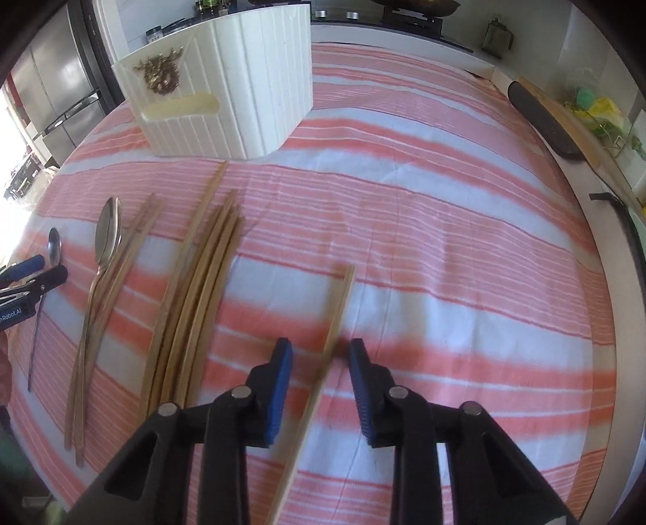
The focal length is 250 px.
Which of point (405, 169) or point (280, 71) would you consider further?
point (405, 169)

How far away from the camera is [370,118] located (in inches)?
8.14

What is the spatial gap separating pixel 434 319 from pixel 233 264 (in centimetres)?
12.2

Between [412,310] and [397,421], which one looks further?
[412,310]

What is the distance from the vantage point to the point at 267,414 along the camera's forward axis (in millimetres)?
71

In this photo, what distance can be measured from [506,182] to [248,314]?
25.4 cm

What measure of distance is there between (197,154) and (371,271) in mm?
185

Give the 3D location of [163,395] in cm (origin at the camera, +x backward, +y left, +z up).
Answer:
(-11.0, 8.8, -6.6)

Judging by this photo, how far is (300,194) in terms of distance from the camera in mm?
166

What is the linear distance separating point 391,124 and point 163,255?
23.1 centimetres

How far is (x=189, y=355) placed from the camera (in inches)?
4.71

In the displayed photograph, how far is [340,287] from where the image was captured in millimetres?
138

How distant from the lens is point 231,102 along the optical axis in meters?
0.13

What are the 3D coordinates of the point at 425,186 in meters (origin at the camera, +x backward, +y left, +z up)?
(-0.169, -0.082, 0.072)

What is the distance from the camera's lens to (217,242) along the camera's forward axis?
15.1 centimetres

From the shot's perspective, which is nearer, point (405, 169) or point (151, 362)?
point (151, 362)

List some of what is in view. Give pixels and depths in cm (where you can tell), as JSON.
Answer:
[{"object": "single chopstick", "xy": [331, 343], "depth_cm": 12.5}, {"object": "long board", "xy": [565, 120]}, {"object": "holder", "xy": [242, 101], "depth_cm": 13.3}, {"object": "larger spoon", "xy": [108, 230], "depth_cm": 14.3}, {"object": "smaller spoon", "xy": [54, 242]}]

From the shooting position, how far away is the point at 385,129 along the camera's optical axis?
199 mm
